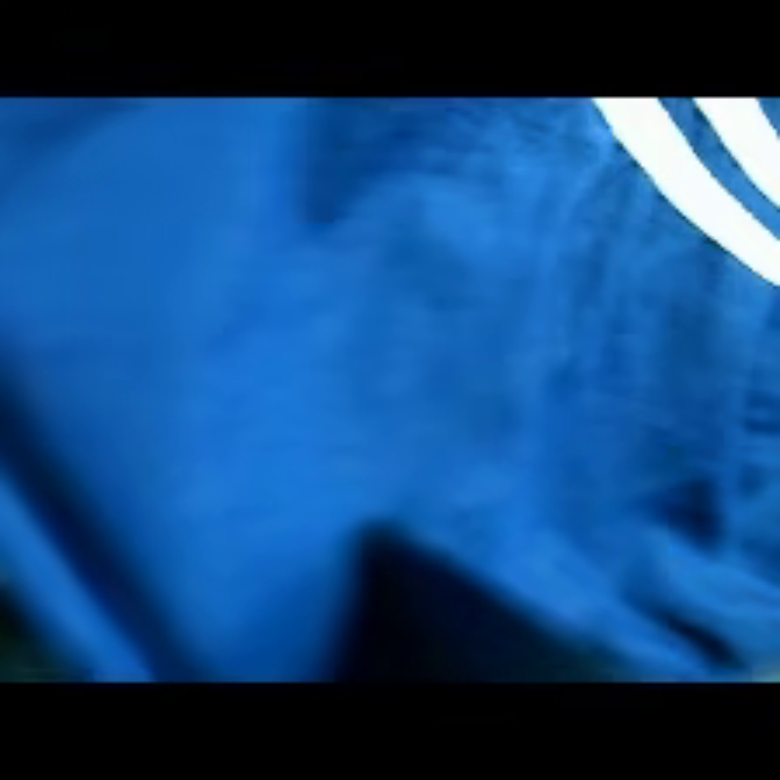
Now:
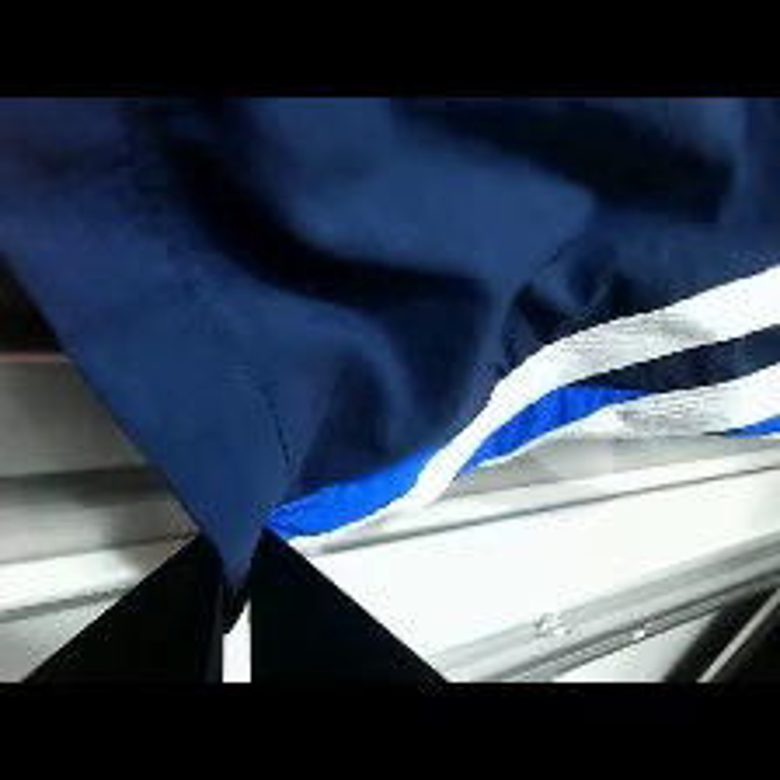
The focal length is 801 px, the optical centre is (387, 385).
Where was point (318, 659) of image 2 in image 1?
on the gripper
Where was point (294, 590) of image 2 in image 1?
on the gripper
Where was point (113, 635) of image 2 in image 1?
on the gripper
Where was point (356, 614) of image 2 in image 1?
on the gripper
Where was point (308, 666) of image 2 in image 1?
on the gripper
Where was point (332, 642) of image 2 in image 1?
on the gripper
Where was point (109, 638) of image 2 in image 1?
on the gripper
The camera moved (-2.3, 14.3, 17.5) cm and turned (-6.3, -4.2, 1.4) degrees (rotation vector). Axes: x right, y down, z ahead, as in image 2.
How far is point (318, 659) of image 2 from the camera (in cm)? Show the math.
Same point in image 1: it moves with the camera, so can't triangulate
Depth ~ 9.8 cm
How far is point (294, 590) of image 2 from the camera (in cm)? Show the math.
Same point in image 1: it moves with the camera, so can't triangulate
Depth ~ 12.0 cm
